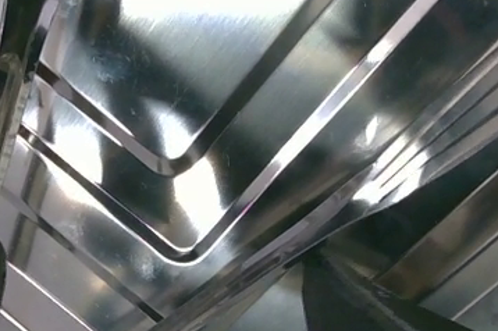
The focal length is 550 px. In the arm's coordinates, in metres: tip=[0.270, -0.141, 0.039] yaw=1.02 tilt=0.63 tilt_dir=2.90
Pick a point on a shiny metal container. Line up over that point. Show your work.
Shiny metal container: at (185, 131)
Going straight down, the gripper lands at: (176, 222)
Gap right in the picture ≈ 0.002 m
Gap up in the picture ≈ 0.031 m
Picture right, in the arm's axes = (cos(yaw), sin(yaw)) = (cos(1.02), sin(1.02)) = (0.523, 0.852)
Picture up, in the arm's axes = (-sin(yaw), cos(yaw)) = (-0.852, 0.523)
Move = gap right × picture right + gap up × picture up = 0.002 × (0.523, 0.852) + 0.031 × (-0.852, 0.523) = (-0.025, 0.018) m
Goal = tip + move = (0.270, -0.141) + (-0.025, 0.018) = (0.245, -0.123) m
Length of the move = √((-0.025)² + 0.018²) = 0.031 m
Lined up before the move (within 0.02 m)? 0.031 ≥ 0.02, so no
